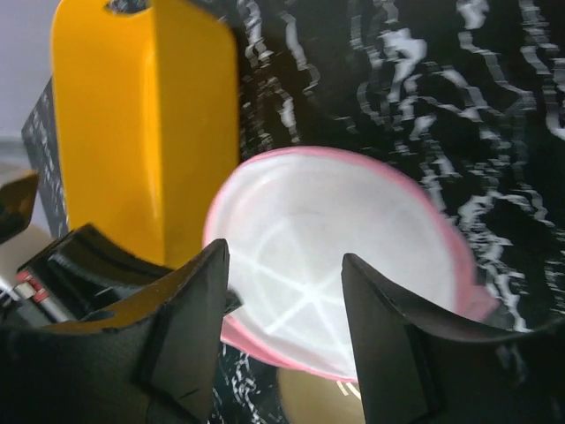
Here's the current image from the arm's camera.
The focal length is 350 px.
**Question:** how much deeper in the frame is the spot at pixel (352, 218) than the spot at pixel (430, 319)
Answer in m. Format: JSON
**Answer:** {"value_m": 0.134}

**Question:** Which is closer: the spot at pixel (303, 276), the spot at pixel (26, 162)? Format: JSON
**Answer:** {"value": "spot at pixel (303, 276)"}

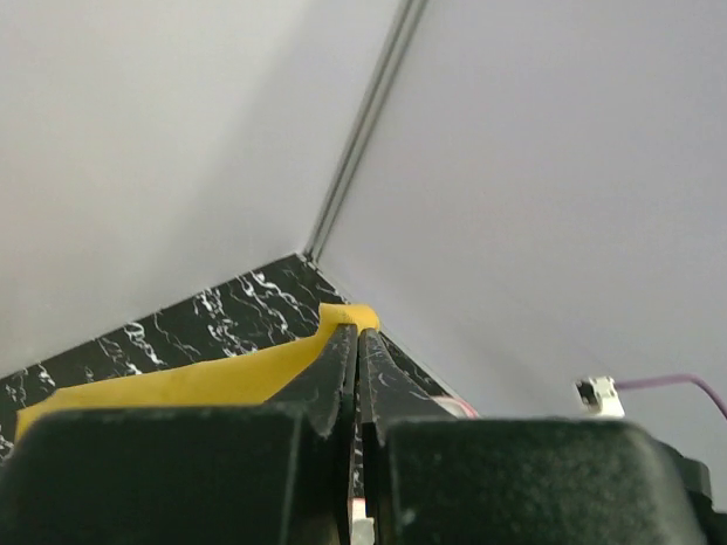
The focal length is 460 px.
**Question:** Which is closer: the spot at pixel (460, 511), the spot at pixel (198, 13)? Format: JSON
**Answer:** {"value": "spot at pixel (460, 511)"}

